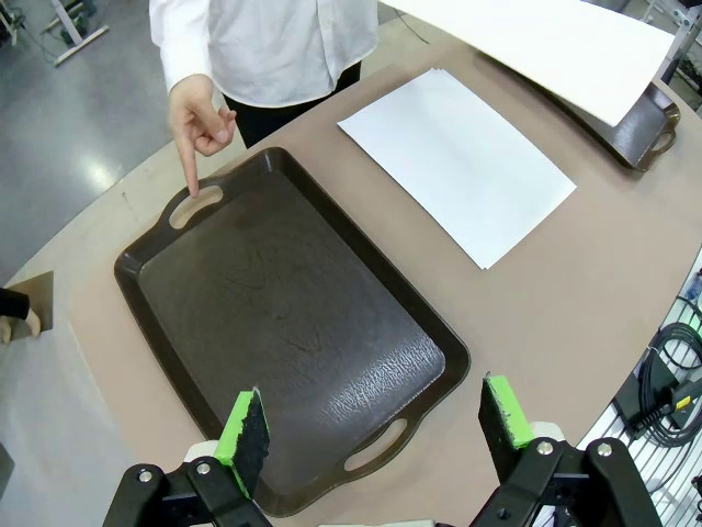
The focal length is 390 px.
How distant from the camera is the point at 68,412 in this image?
3.883 ft

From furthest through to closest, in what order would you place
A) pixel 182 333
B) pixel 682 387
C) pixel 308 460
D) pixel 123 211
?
1. pixel 123 211
2. pixel 682 387
3. pixel 182 333
4. pixel 308 460

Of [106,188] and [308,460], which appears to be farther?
[106,188]

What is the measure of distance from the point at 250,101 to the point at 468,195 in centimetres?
40.8

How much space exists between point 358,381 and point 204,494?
0.361m

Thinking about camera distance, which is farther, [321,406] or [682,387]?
[682,387]

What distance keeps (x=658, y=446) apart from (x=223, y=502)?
75.5cm

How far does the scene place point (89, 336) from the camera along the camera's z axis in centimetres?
45.5

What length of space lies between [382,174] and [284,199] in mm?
137

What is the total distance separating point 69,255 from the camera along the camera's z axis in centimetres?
138.8

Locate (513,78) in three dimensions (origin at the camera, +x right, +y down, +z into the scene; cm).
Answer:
(27.8, -35.9, 59.6)

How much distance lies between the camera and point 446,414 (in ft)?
1.390

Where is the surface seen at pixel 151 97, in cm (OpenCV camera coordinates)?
(-103.3, -93.4, 166.5)

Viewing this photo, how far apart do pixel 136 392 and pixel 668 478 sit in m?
0.876

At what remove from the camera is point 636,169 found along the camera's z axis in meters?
0.508

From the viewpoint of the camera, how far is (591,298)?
46.5cm

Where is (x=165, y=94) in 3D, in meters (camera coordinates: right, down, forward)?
(-0.955, -0.934, 1.665)

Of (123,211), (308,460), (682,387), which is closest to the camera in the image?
(308,460)

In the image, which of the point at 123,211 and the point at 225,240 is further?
the point at 123,211

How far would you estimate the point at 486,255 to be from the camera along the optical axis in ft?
1.591

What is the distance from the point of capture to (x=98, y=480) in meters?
1.106

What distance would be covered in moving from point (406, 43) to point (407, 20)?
244mm

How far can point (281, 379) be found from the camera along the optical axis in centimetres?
43.7
